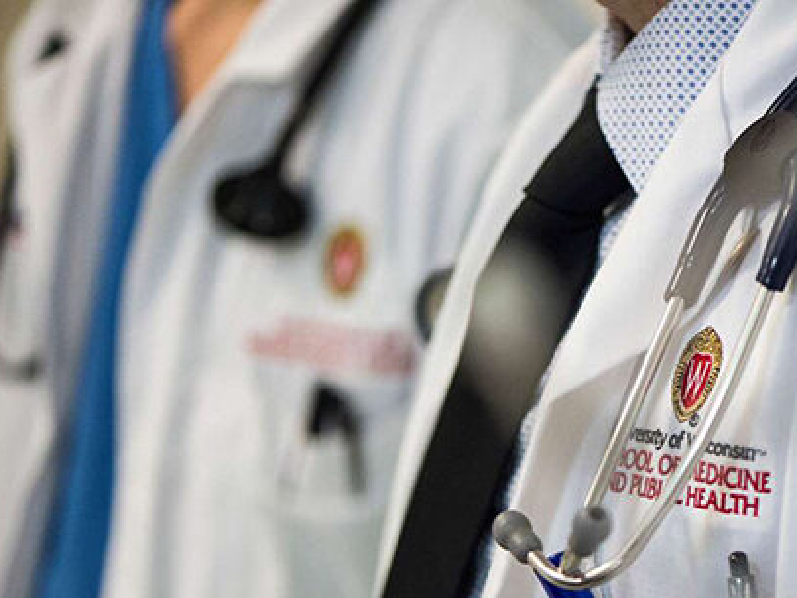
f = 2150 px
Query: Along the viewing direction, how far away is the lab coat pocket seen at column 327, row 534 (m)?
Result: 1.22 m
Query: So how far away from us is the stethoscope chest piece seen at column 260, row 203 in this picture (m)?
Result: 1.23 m
Query: distance camera pixel column 146, row 494
In m, please.
Result: 1.24 m
Query: How far is pixel column 32, row 569 from me, looking through this camera (m)?
Result: 1.28 m
Query: Estimate the distance that separates the lab coat pocket seen at column 327, row 534 and the stethoscope chest piece seen at column 260, row 203. In m, please.
Result: 0.19 m
Query: So how far away from us is pixel column 185, row 42 in this picture (m)?
Result: 1.36 m
